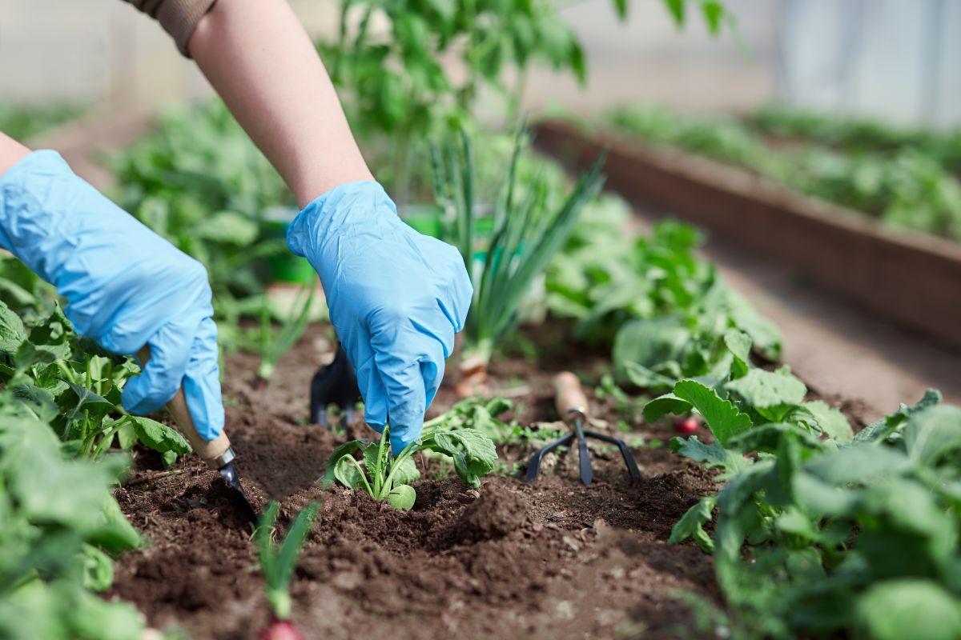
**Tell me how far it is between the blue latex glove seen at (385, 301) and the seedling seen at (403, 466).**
My estimate is 104 mm.

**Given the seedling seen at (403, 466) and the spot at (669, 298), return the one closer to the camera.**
The seedling seen at (403, 466) is the nearer one.

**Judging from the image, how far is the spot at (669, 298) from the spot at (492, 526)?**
About 444 mm apart.

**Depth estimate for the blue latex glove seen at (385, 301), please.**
Looks like 794 mm.

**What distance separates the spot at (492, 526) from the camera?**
757 mm.

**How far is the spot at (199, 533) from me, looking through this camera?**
765 mm.

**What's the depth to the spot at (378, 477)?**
Looks like 795 mm.

